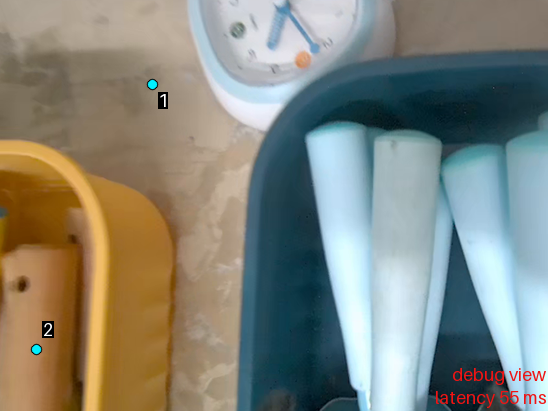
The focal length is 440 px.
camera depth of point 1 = 27.6 centimetres
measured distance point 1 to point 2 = 13.7 centimetres
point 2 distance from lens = 22.2 centimetres
